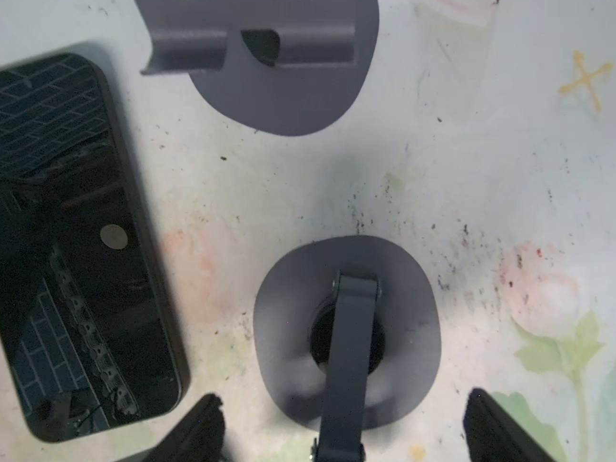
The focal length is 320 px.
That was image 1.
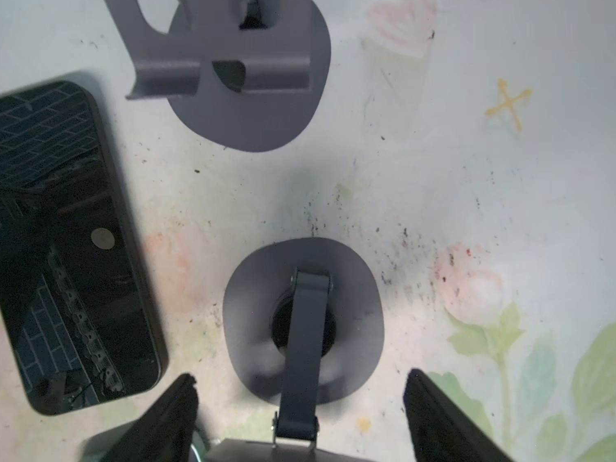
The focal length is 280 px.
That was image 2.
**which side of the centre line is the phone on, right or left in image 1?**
Left

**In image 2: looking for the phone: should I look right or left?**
Left

